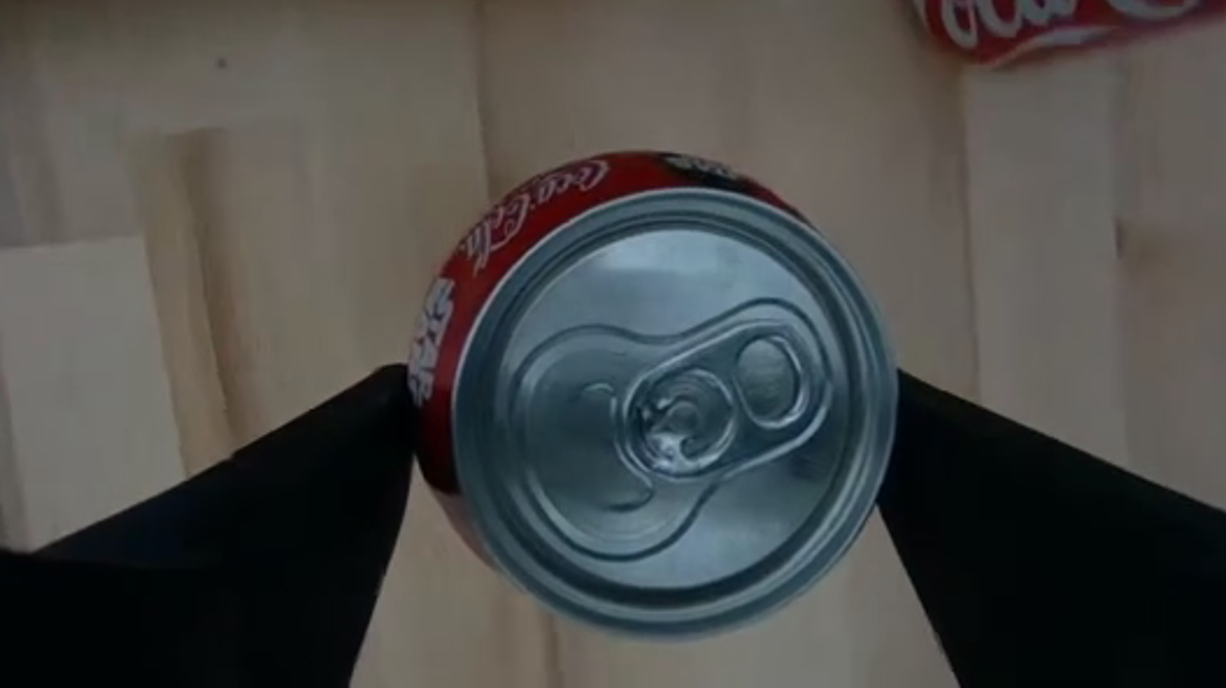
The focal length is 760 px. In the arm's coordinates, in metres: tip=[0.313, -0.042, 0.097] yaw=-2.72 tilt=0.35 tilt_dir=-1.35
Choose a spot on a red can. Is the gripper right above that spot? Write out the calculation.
Red can: at (666, 398)
Spot straight below the gripper: (645, 408)
Error right in the picture ≈ 0.000 m
Error up in the picture ≈ 0.004 m
Picture right, in the arm's axes = (cos(yaw), sin(yaw)) = (cos(-2.72), sin(-2.72)) = (-0.912, -0.409)
Picture up, in the arm's axes = (-sin(yaw), cos(yaw)) = (0.409, -0.912)
Move = error right × picture right + error up × picture up = 0.000 × (-0.912, -0.409) + 0.004 × (0.409, -0.912) = (0.002, -0.004) m
Goal = tip + move = (0.313, -0.042) + (0.002, -0.004) = (0.315, -0.046) m
Distance to move = √(0.002² + (-0.004)²) = 0.004 m
Lined up (within 0.02 m)? 0.004 < 0.02, so yes
